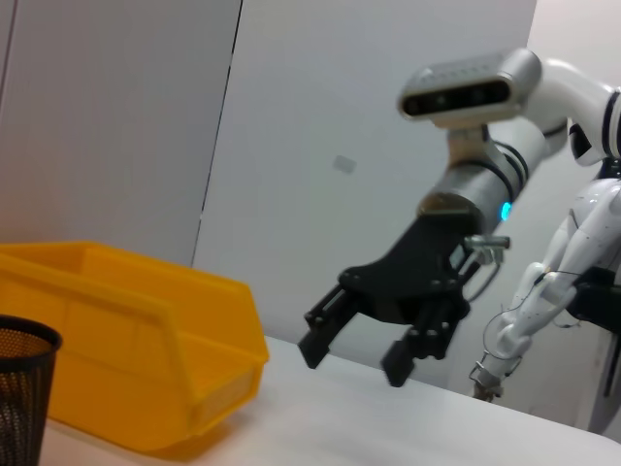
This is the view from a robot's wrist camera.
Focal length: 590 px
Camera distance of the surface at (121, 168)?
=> 26.6in
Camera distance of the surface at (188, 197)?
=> 33.3in
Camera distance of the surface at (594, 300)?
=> 71.2in
